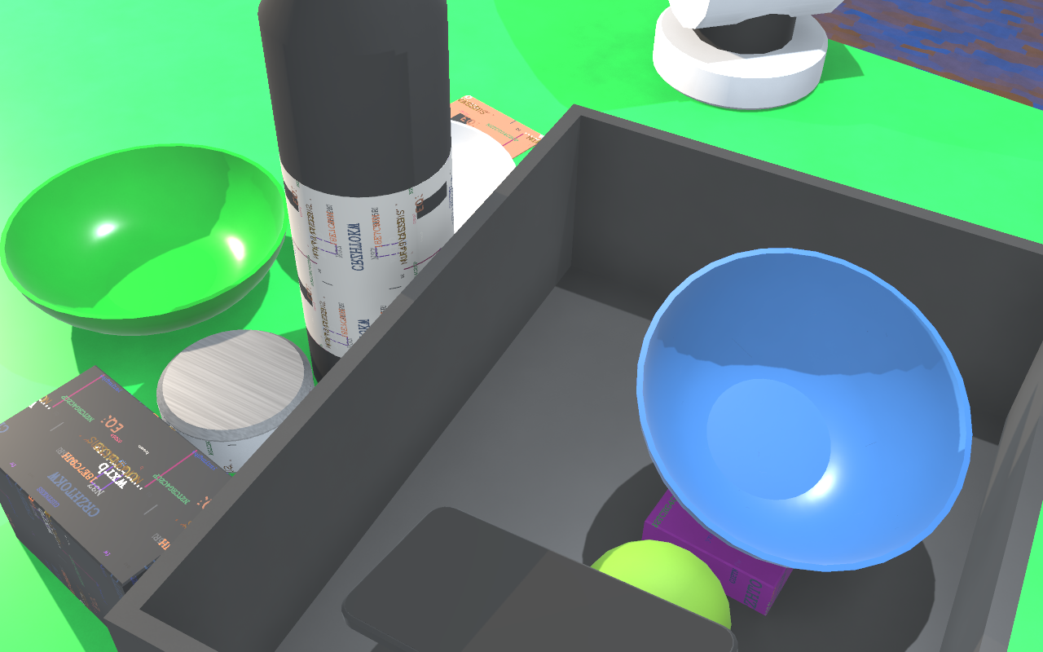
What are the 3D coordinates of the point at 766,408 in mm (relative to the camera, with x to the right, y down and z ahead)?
(129, 44, 594)

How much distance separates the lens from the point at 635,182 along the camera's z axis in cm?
67.9

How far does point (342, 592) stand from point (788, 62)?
21.73 inches

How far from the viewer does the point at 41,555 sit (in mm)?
566

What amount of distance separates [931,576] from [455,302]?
282 mm

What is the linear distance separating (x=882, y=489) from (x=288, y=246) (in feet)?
1.357

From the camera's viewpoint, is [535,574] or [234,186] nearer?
[535,574]

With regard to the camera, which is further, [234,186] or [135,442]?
[234,186]

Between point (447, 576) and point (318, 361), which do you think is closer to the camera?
point (447, 576)

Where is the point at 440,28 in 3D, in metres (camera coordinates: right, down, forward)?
(-0.037, -0.136, 0.518)

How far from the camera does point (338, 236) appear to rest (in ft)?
1.861

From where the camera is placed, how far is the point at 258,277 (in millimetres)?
679

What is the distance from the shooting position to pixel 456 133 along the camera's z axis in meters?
0.801

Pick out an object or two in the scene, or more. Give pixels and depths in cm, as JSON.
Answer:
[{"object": "bowl", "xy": [803, 410], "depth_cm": 59.6}, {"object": "can", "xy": [233, 392], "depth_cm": 61.7}]

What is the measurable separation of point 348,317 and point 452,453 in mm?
96

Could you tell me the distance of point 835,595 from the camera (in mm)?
568

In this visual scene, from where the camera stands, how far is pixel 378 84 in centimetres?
50.8

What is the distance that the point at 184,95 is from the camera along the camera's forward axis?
89.4 centimetres
